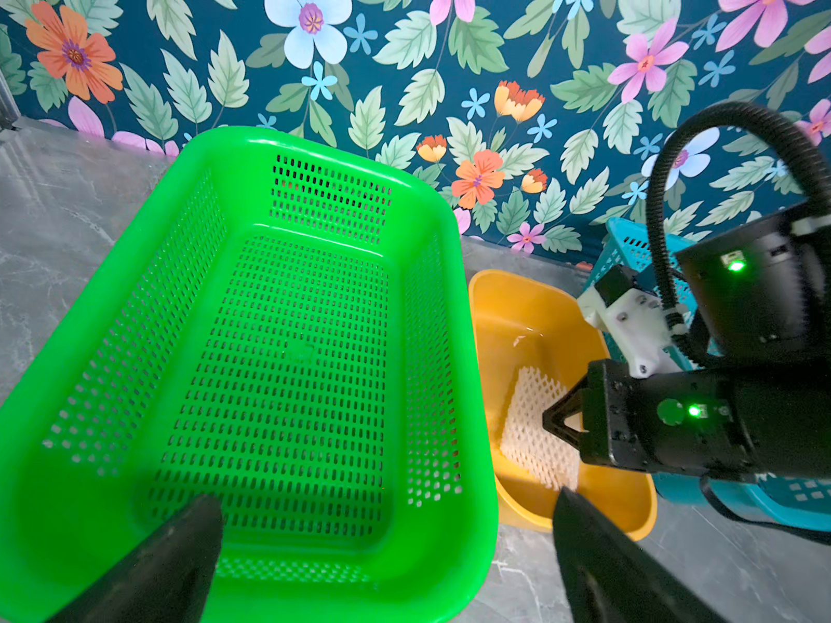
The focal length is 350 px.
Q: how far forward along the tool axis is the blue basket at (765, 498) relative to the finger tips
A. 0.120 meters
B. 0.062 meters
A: A
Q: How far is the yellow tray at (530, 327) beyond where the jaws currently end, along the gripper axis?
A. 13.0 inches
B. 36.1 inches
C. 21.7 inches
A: A
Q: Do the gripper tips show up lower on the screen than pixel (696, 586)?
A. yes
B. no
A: B
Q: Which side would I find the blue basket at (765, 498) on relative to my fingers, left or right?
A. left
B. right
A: B
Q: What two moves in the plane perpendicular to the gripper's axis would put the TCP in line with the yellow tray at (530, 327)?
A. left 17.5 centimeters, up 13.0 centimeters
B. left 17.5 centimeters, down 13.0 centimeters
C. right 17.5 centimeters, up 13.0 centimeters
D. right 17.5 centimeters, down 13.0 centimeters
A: D
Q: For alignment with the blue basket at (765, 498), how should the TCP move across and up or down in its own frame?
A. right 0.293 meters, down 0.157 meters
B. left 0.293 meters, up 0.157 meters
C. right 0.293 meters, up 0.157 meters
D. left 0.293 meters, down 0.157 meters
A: A
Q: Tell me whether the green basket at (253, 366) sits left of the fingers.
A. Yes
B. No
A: A
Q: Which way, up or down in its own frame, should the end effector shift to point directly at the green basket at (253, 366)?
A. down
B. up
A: A
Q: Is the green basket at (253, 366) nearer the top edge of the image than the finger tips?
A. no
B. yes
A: B
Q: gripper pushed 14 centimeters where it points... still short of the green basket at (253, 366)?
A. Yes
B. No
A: A
